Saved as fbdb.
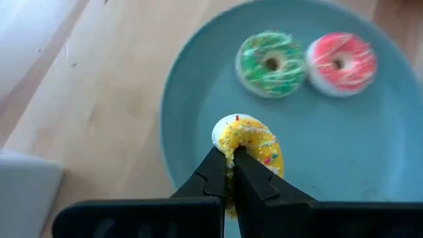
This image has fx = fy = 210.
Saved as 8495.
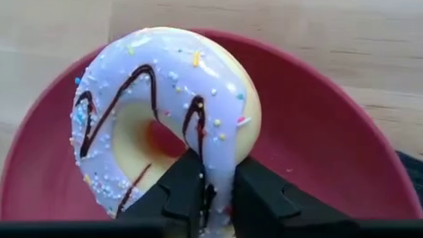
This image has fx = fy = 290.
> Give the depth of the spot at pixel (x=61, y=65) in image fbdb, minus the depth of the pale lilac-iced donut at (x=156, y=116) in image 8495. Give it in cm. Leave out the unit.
6.2
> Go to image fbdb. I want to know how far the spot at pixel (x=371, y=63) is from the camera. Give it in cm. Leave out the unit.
15.3
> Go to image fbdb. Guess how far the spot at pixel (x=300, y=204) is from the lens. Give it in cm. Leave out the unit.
4.0
